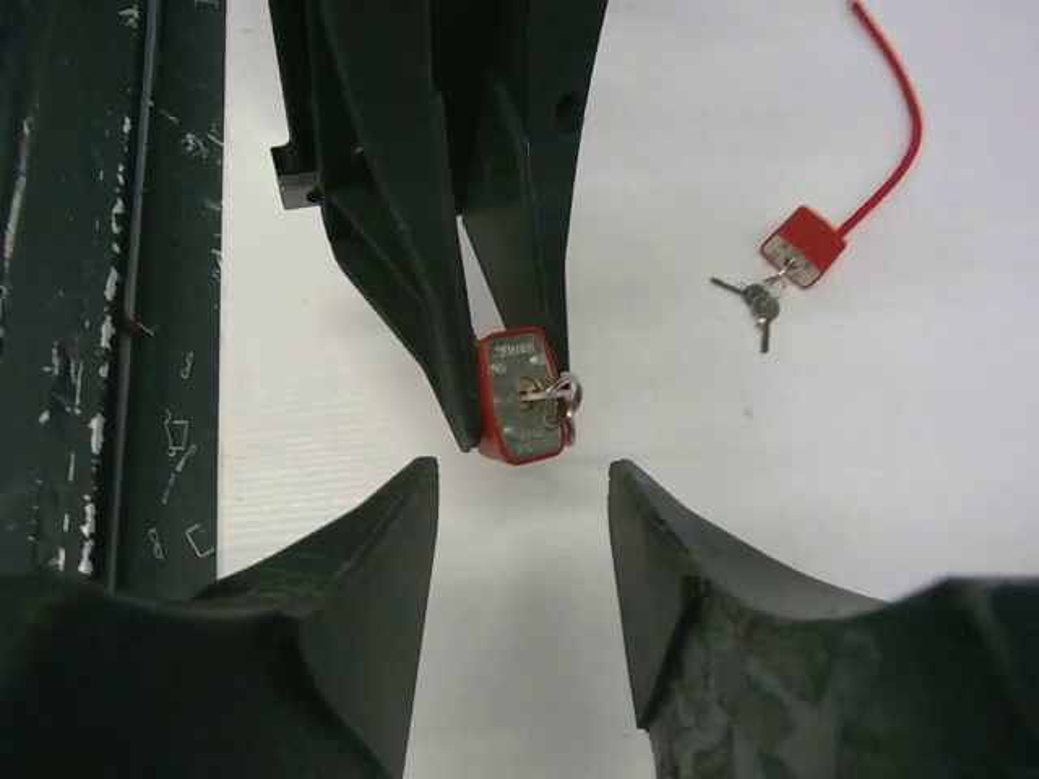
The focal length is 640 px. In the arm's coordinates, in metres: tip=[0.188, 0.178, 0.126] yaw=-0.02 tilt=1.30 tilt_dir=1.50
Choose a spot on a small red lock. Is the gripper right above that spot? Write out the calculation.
Small red lock: at (513, 357)
Going straight down, the gripper lands at: (477, 563)
Offset right in the image ≈ -0.003 m
Offset up in the image ≈ 0.029 m
Image right, in the arm's axes = (cos(yaw), sin(yaw)) = (cos(-0.02), sin(-0.02)) = (1.000, -0.020)
Image up, in the arm's axes = (-sin(yaw), cos(yaw)) = (0.020, 1.000)
Move = offset right · image right + offset up · image up = -0.003 · (1.000, -0.020) + 0.029 · (0.020, 1.000) = (-0.002, 0.029) m
Goal = tip + move = (0.188, 0.178) + (-0.002, 0.029) = (0.186, 0.207) m
Length of the move = √((-0.002)² + 0.029²) = 0.029 m
Lined up (within 0.02 m)? 0.029 ≥ 0.02, so no
